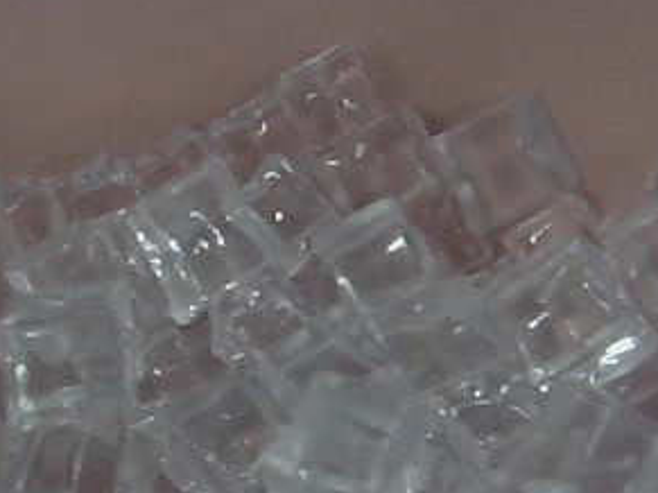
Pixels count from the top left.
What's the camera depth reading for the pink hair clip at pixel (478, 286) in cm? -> The camera can't see the pink hair clip from here.
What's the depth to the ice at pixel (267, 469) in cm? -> Depth: 18.0 cm.
